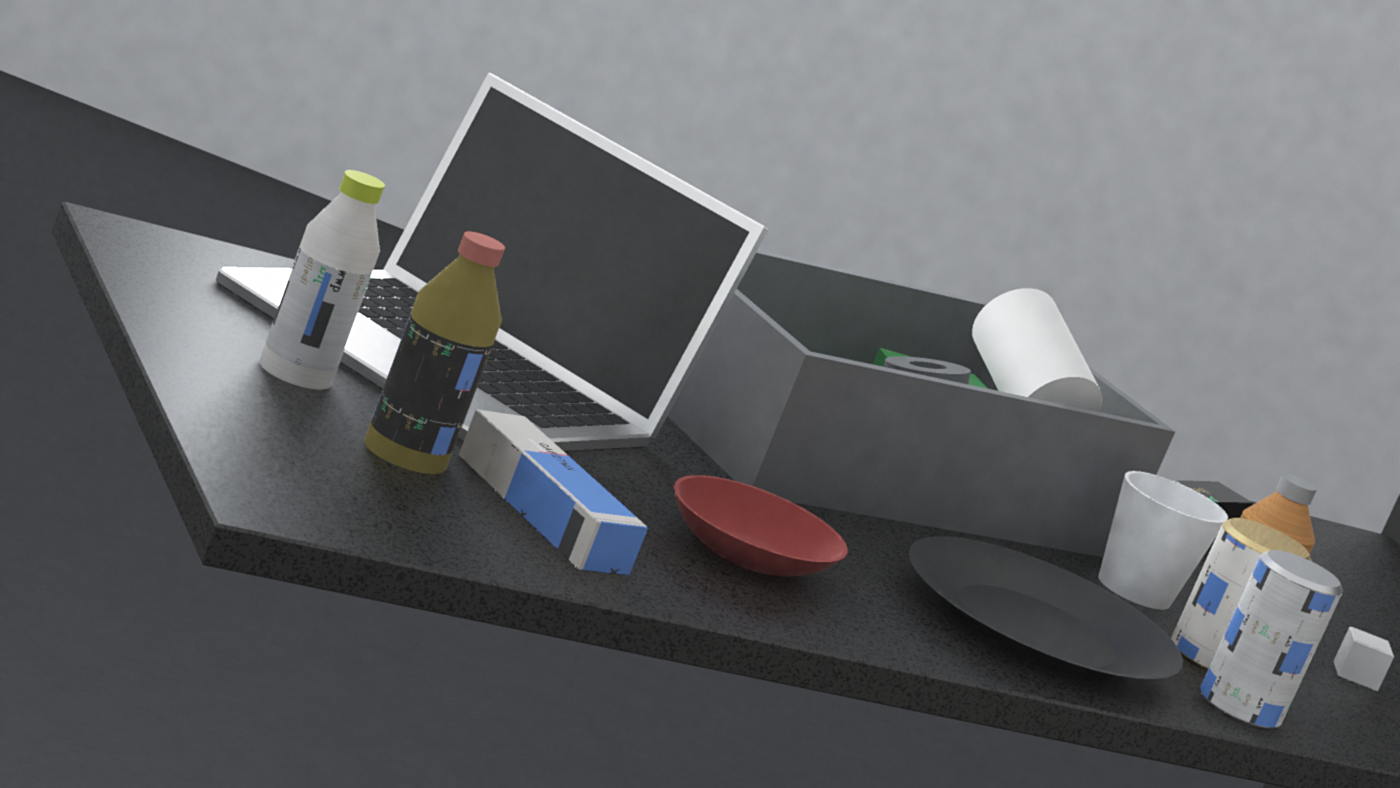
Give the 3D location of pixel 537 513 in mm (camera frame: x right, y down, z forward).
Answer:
(-112, 83, 2236)

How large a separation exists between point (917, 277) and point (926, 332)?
2.70m

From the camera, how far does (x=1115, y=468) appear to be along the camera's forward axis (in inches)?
104.44

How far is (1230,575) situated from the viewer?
8.131 feet

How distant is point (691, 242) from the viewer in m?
2.51

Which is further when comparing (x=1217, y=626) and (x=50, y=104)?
(x=50, y=104)

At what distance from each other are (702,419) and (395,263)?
294 mm

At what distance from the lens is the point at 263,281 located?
2497 mm

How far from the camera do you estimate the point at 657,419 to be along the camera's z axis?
2.50 meters

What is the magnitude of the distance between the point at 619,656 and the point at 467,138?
5.045 feet

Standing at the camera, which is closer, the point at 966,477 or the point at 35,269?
the point at 966,477

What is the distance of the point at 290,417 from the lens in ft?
7.43

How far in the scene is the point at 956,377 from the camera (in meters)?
2.64

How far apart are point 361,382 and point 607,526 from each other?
0.30m

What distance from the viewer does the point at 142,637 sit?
358.8 centimetres

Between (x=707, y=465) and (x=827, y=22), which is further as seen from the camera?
(x=827, y=22)

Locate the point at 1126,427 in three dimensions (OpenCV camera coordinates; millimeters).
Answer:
(348, 27, 2639)
